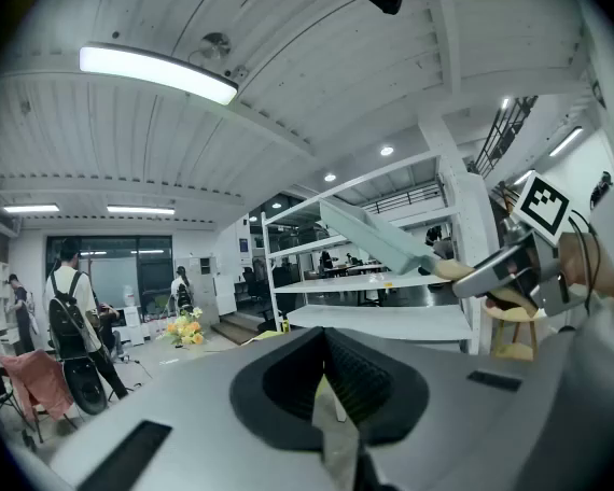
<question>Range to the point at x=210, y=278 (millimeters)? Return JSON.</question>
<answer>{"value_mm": 3880}</answer>
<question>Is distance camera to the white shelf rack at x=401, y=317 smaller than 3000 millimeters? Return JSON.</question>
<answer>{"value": true}</answer>
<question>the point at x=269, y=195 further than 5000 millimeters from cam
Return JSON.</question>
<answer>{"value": false}</answer>
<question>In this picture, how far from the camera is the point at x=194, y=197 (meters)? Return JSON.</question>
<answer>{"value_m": 2.561}</answer>
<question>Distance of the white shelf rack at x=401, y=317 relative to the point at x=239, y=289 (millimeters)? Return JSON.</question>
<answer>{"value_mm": 4379}</answer>
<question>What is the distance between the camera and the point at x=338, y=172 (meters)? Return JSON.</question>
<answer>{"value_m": 6.027}</answer>
